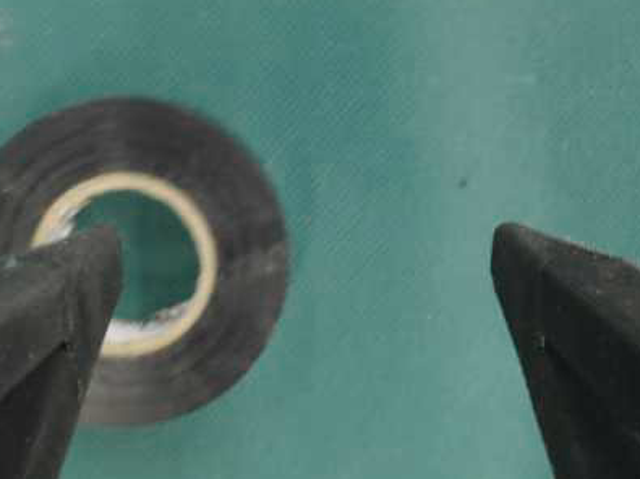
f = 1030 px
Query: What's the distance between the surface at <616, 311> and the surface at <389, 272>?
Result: 10.6 centimeters
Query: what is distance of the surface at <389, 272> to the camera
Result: 22.4 centimeters
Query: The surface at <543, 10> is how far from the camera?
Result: 21.7 centimeters
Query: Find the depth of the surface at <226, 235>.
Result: 20.3 centimeters
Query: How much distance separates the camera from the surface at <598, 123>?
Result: 22.1 centimeters
